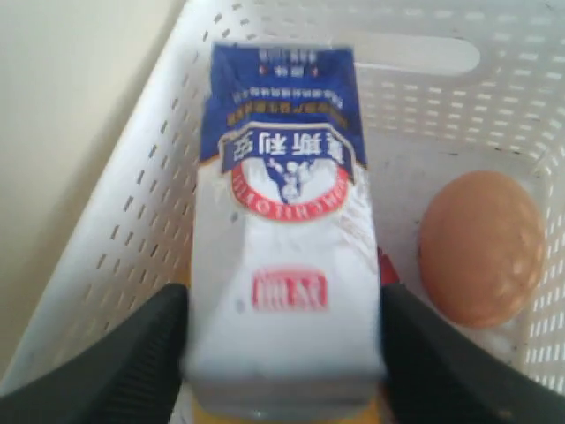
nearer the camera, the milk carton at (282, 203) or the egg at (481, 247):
milk carton
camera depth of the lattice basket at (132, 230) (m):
0.149
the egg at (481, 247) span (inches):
2.2
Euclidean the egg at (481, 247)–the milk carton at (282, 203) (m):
0.080
